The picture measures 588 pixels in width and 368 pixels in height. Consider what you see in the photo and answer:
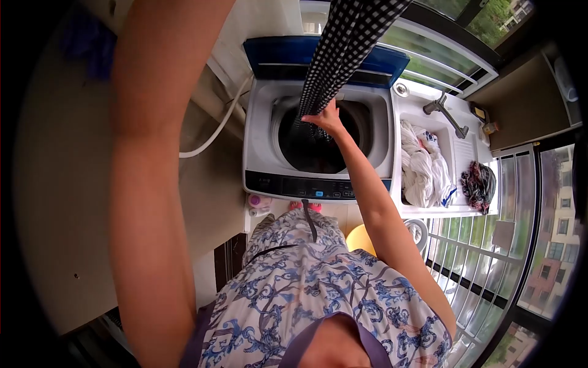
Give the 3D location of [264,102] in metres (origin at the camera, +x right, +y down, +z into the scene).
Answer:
(-0.128, -0.270, 0.637)

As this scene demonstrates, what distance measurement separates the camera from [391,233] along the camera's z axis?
0.303 metres

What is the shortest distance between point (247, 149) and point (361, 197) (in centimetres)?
40.9

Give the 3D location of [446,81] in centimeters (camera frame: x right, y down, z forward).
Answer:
(85.7, -55.5, 74.1)

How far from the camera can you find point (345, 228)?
1.462 m

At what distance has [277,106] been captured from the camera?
78.4cm

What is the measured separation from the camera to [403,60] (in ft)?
1.460

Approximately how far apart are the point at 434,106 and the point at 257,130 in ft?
2.475

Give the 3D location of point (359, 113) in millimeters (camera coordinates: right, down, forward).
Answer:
(258, -277, 763)

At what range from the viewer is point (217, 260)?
144.5cm

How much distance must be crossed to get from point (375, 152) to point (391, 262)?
0.454 meters

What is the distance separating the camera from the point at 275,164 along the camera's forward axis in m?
0.648

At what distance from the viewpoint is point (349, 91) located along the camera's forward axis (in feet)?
2.117

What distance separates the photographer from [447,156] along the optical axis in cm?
74.6

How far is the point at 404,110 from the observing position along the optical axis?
0.739 meters
